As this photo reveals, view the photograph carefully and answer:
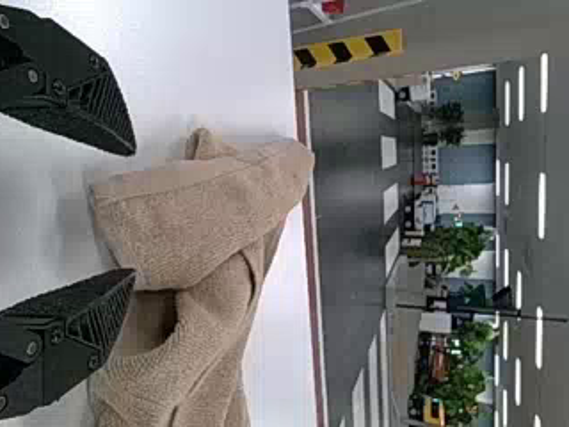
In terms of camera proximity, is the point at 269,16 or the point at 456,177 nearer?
the point at 269,16

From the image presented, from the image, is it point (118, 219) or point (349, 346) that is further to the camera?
point (349, 346)

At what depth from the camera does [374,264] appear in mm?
5727

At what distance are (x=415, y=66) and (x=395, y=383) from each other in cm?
647.3

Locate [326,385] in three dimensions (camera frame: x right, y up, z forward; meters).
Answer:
(0.375, -1.546, 3.477)

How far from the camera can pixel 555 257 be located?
6658mm

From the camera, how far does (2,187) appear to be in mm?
186

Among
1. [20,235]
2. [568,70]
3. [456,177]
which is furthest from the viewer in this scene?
[456,177]

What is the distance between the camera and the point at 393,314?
22.555ft

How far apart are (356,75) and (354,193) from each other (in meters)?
2.278

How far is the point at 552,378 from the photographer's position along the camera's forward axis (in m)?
6.837

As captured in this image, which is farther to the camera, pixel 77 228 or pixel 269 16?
pixel 269 16

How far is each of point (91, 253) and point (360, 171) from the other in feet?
15.797

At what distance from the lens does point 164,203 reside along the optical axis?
229 mm

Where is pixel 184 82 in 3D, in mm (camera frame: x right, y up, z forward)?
(-79, 102, 298)

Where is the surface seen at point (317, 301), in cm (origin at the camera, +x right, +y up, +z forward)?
(27.5, -74.2, 326.1)

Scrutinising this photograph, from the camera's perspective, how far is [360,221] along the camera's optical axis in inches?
191.06

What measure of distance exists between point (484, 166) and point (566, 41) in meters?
8.691

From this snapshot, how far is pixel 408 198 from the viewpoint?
10.019m

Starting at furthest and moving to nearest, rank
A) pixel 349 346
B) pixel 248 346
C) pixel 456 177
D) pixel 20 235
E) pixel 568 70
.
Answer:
pixel 456 177 → pixel 568 70 → pixel 349 346 → pixel 248 346 → pixel 20 235

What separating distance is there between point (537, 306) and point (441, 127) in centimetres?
487.1

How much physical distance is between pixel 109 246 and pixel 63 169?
0.053 meters

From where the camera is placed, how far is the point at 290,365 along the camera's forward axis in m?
0.503
